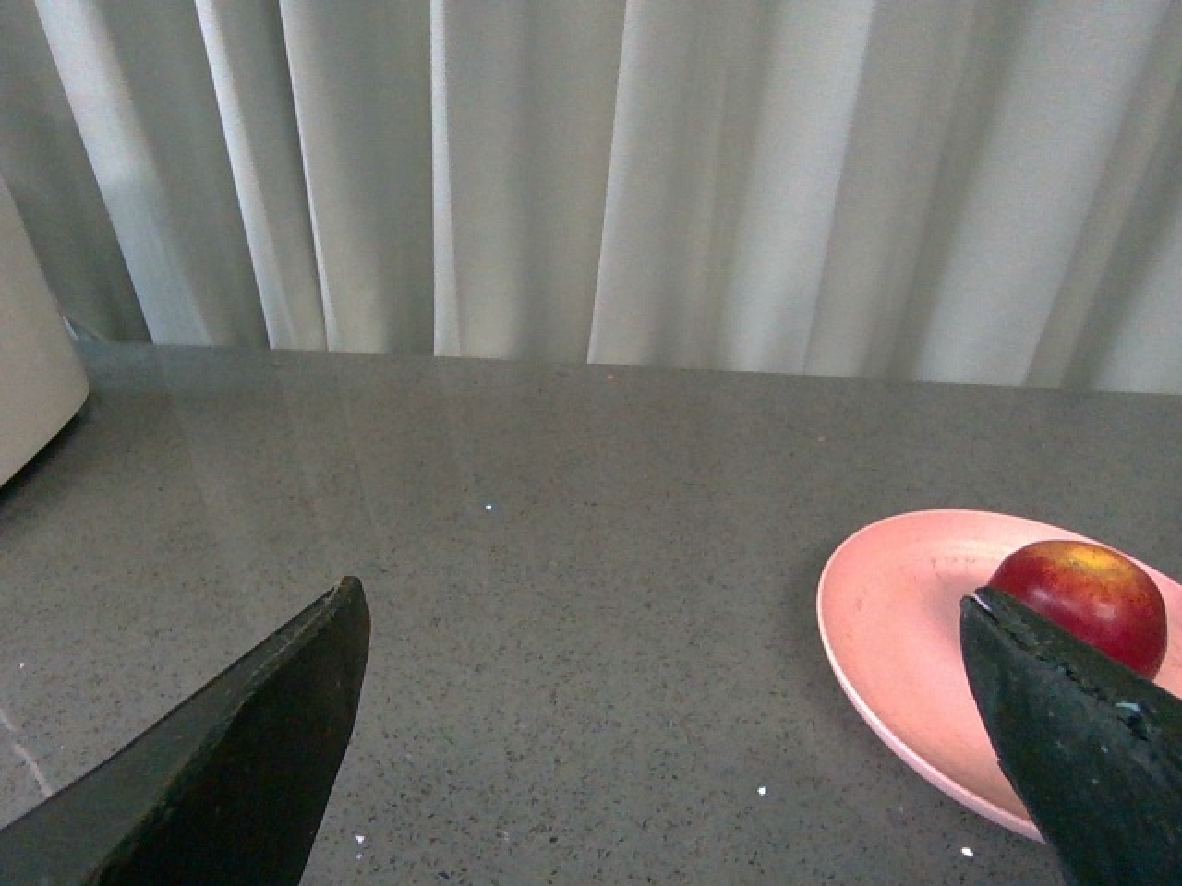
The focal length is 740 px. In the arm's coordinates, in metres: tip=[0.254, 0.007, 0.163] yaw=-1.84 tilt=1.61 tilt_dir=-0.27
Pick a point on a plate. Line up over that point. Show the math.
Plate: at (896, 580)
Where the gripper would land: below the image
Gap right in the image ≈ 0.187 m
Gap up in the image ≈ 0.287 m
Image right, in the arm's axes = (cos(yaw), sin(yaw)) = (cos(-1.84), sin(-1.84)) = (-0.266, -0.964)
Image up, in the arm's axes = (-sin(yaw), cos(yaw)) = (0.964, -0.266)
Move = gap right · image right + gap up · image up = 0.187 · (-0.266, -0.964) + 0.287 · (0.964, -0.266) = (0.227, -0.257) m
New position = tip + move = (0.254, 0.007) + (0.227, -0.257) = (0.481, -0.250) m
Length of the move = √(0.227² + (-0.257)²) = 0.343 m
Lined up to begin with (within 0.02 m)? 0.343 ≥ 0.02, so no
